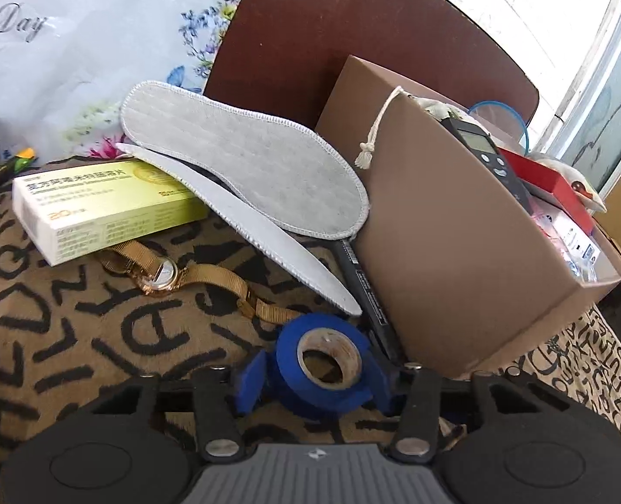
the point at (129,439) camera depth ... 5.4 cm
distance camera to the point at (569,284) ... 10.2 cm
the point at (86,363) depth from viewpoint ... 11.7 cm
